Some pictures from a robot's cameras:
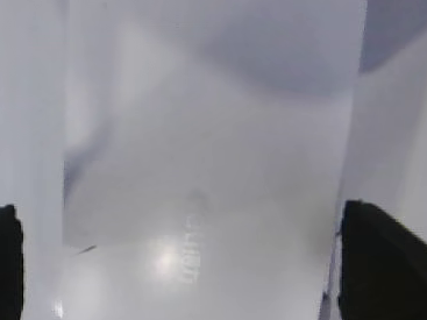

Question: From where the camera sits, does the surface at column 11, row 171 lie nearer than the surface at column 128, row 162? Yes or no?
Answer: No.

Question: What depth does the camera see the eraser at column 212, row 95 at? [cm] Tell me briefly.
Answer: Maybe 12.2 cm.

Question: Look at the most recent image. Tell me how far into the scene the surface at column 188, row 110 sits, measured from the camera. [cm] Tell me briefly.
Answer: About 12.3 cm.

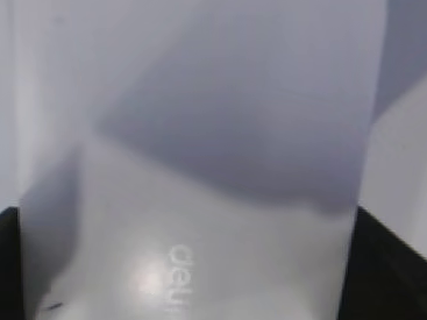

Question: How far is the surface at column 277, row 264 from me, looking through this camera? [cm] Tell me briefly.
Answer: Estimated at 10.9 cm.

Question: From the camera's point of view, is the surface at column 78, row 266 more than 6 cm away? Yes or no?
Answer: Yes.

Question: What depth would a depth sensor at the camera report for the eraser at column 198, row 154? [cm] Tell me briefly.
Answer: Close to 10.1 cm.

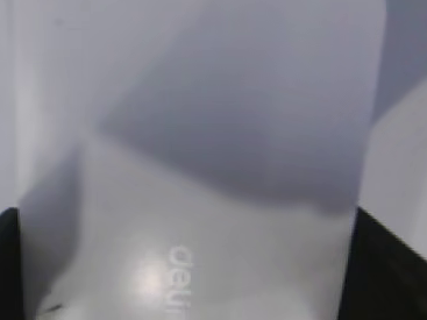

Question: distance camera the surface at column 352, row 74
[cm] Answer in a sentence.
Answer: The camera is 9.7 cm from the surface at column 352, row 74.

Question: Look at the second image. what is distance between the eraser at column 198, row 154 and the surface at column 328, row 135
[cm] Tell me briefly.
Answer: ~2.3 cm

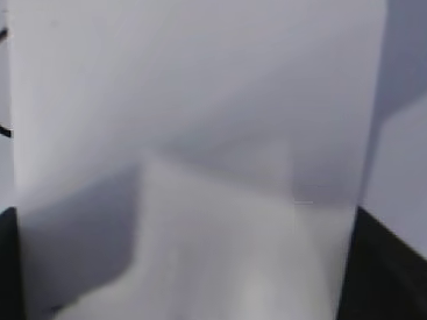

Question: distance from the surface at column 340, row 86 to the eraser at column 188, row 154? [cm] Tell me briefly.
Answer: About 2.8 cm, straight-line.

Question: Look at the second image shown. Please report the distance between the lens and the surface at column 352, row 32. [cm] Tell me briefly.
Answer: 9.5 cm.

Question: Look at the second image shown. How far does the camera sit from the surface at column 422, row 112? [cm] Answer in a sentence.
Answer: It's roughly 14.5 cm from the lens.

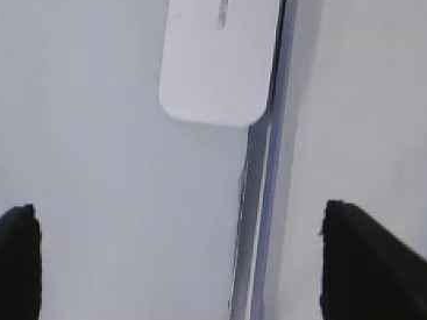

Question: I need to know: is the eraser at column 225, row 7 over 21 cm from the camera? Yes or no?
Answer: Yes.

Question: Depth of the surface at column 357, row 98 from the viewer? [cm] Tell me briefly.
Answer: Maybe 35.7 cm.

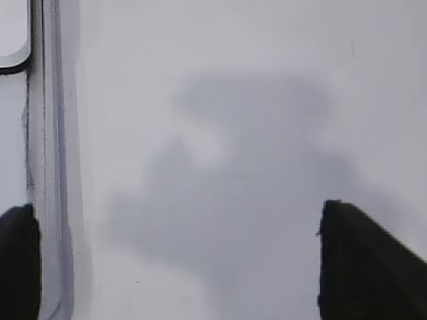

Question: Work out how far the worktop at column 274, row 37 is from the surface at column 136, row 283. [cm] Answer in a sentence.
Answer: It comes to 21.3 cm.

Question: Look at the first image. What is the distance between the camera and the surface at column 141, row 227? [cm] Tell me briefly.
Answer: Somewhere near 13.1 cm.

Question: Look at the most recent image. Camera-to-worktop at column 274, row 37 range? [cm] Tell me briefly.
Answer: Depth: 42.7 cm.

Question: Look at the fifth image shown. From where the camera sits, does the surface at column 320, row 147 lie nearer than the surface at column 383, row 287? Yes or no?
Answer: No.

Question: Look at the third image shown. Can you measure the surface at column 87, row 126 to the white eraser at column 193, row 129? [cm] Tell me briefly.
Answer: ~1.9 cm

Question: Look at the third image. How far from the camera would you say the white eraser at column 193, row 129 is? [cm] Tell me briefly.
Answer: 9.9 cm, roughly.

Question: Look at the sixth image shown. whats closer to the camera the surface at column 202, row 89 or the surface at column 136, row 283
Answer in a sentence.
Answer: The surface at column 136, row 283 sits closer.

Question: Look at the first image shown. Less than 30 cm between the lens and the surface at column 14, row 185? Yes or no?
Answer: Yes.

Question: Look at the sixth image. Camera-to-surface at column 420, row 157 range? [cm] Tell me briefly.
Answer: Maybe 37.4 cm.

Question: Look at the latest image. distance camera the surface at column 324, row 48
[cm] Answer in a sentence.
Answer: Its depth is about 42.3 cm.

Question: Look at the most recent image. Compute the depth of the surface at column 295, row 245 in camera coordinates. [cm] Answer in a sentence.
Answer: It's about 33.6 cm away.

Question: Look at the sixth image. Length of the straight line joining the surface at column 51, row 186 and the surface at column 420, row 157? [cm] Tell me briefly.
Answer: Somewhere around 23.2 cm.

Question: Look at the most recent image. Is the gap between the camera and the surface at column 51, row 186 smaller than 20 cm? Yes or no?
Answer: No.

